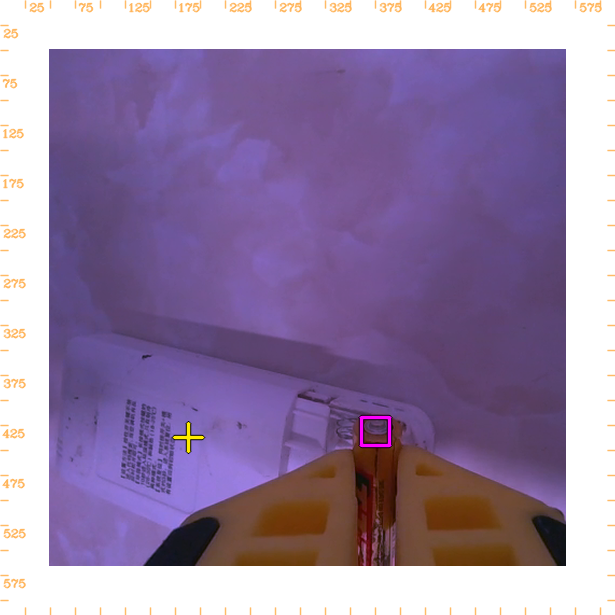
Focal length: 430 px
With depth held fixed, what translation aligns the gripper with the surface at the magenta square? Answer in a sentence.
The end effector points straight at the surface at the magenta square after shifting 0.0 inches to the right and 0.5 inches up.

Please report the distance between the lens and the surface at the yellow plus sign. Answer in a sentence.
The camera's distance to the surface at the yellow plus sign comes out to 4.8 inches.

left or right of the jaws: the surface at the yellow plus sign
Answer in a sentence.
Relative to my fingers, the surface at the yellow plus sign is on my left.

